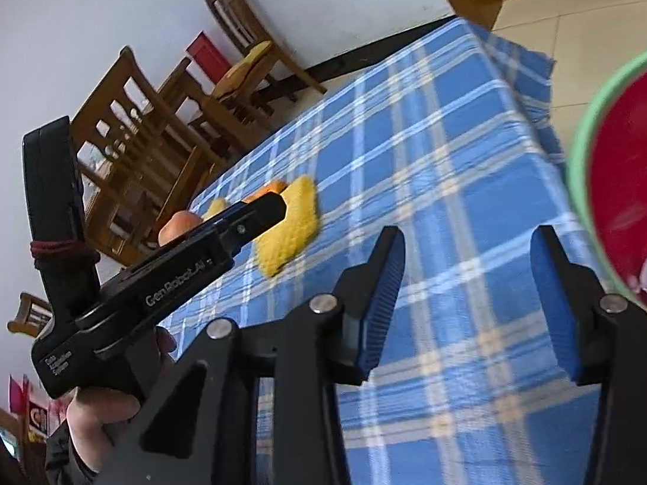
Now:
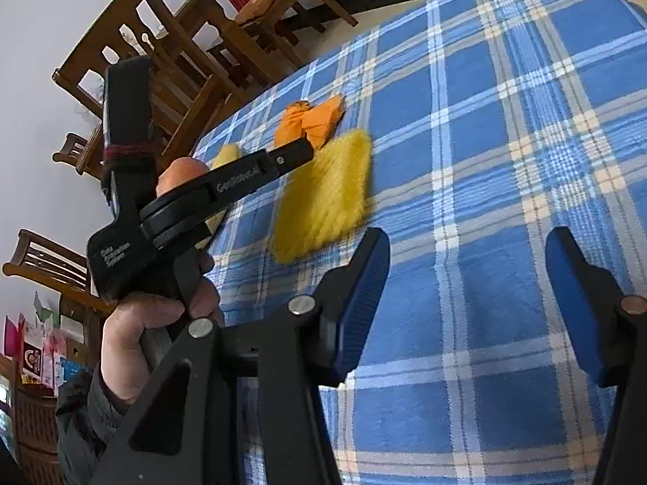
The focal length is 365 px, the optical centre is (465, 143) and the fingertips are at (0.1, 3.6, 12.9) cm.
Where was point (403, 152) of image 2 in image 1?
[335, 188]
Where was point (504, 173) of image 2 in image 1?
[390, 192]
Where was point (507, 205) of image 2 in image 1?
[390, 212]
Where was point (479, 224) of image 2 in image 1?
[374, 226]
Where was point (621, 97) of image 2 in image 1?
[466, 132]
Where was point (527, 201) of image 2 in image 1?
[400, 208]
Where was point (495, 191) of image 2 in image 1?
[384, 204]
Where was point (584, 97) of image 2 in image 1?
[443, 136]
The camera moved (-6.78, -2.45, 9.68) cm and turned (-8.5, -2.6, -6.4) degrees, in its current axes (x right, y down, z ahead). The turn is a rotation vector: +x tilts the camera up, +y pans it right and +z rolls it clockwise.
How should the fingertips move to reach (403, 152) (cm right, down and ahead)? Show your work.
Match in image 1: (335, 188)
Lens distortion: too large to triangulate
Estimated depth: about 23.1 cm
Right of the camera = (x - centre x) * depth / focal length = (403 - 465) * 23.1 / 365 = -3.9 cm
Down from the camera = (y - centre y) * depth / focal length = (152 - 143) * 23.1 / 365 = 0.6 cm
From the fingertips = (right, down, depth) - fingertips = (-3.9, 0.6, 23.1) - (0.1, 3.6, 12.9) = (-4.0, -3.0, 10.2) cm
If I closed now, would that point be between the fingertips? no
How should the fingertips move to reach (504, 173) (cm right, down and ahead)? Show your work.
Match in image 1: (390, 192)
Lens distortion: small
Without the rotation = (390, 192) rotated by (8.5, 2.6, 6.4) degrees = (406, 130)
Parallax in x = 406 - 504 = -98 px
Pixels from centre = 406 - 465 = -59 px
Depth = (focal length * move right - pixels from centre * move ahead) / parallax = (365 * (-6.78) - (-59) * 9.68) / (-98) = (-2474.7 - (-571.12)) / (-98) = -1903.58 / (-98) = 19.4 cm
Right of the camera = (x - centre x) * depth / focal length = (504 - 465) * 19.4 / 365 = 2.1 cm
Down from the camera = (y - centre y) * depth / focal length = (173 - 143) * 19.4 / 365 = 1.6 cm
From the fingertips = (right, down, depth) - fingertips = (2.1, 1.6, 19.4) - (0.1, 3.6, 12.9) = (2.0, -2.0, 6.5) cm
If I closed now, would that point be between the fingertips? no
